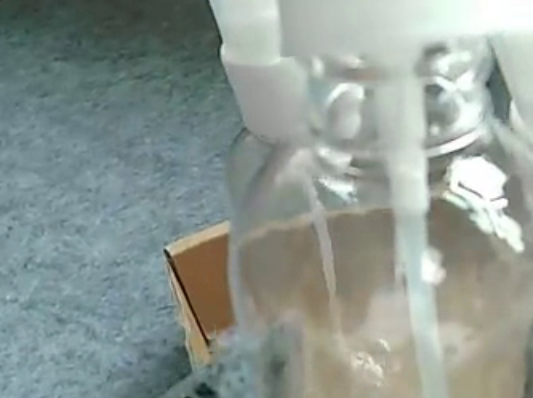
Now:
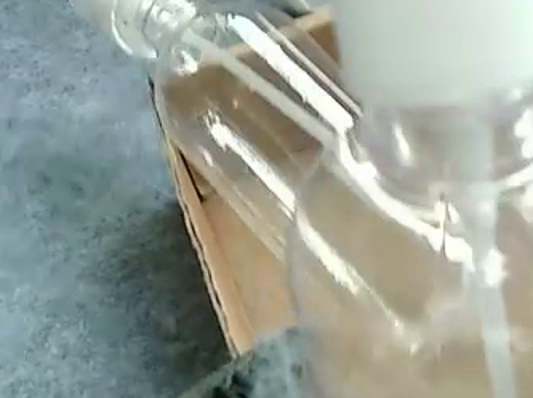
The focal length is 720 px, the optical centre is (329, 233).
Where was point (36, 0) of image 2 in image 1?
[48, 137]
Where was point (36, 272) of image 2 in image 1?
out of view
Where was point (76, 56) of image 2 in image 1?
[87, 196]
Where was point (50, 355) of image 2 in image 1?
out of view
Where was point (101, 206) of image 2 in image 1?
[113, 350]
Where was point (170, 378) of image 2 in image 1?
out of view
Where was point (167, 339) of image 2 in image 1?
out of view
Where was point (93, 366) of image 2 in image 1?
out of view
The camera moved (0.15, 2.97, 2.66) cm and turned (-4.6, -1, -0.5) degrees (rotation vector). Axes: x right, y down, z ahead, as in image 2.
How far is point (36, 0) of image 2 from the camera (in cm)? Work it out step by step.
In image 1: (48, 137)
Lens distortion: small
Without the rotation = (48, 137) rotated by (4.6, 1, 0.5) degrees = (60, 76)
Shift in y = 76 − 0 = 76 px
Pixels from centre = 76 − 233 = -157 px
Depth = (focal length × move down − pixels from centre × move ahead) ÷ shift = (720 × 2.97 − (-157) × 2.66) ÷ 76 = (2138.4 − (-417.62)) ÷ 76 = 2556.02 ÷ 76 = 33.6 cm
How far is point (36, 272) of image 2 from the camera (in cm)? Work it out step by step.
In image 1: out of view, so can't triangulate
Depth ≈ 22.4 cm
